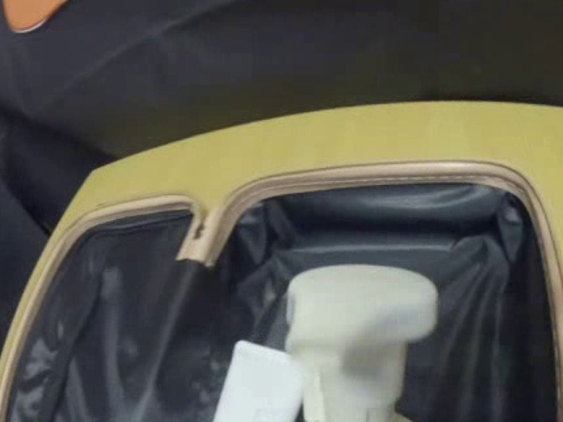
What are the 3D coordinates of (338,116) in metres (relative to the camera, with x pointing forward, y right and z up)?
(0.514, 0.064, 0.134)

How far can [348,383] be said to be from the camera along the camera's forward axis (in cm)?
8.1

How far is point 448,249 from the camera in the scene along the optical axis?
1.019ft

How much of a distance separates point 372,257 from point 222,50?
1.255ft

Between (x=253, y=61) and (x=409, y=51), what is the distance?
193 mm

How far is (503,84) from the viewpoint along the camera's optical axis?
18.73 inches

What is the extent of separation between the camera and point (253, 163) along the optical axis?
50.2 centimetres

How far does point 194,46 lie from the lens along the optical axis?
535 millimetres

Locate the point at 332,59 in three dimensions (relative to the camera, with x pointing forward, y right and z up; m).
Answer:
(0.517, 0.055, 0.224)

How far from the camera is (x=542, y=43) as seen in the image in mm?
414

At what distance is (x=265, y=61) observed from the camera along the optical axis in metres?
0.539

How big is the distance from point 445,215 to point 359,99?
1.015ft

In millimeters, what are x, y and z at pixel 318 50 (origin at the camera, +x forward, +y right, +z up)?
(511, 37, 235)

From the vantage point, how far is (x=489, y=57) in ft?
1.495

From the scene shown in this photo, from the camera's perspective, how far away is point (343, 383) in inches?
3.21
